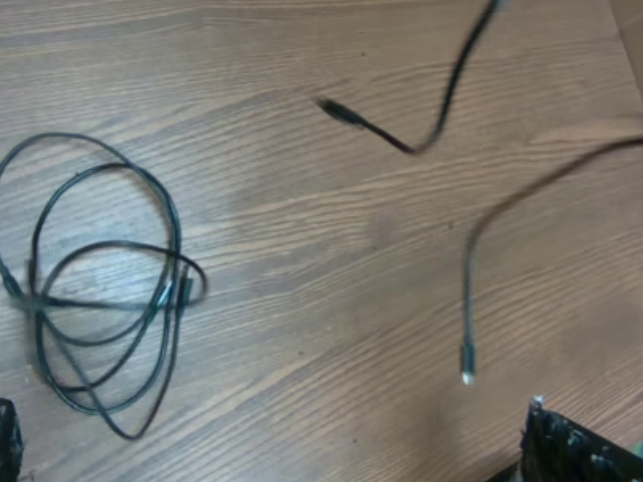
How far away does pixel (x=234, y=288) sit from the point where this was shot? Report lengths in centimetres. 51.1
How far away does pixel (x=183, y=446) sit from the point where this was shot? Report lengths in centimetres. 46.5
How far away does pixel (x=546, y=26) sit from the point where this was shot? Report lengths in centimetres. 77.2
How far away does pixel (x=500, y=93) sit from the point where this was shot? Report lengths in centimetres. 71.0
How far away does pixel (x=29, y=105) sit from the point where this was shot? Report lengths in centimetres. 45.4
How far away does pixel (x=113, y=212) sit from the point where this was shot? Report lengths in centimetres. 47.2
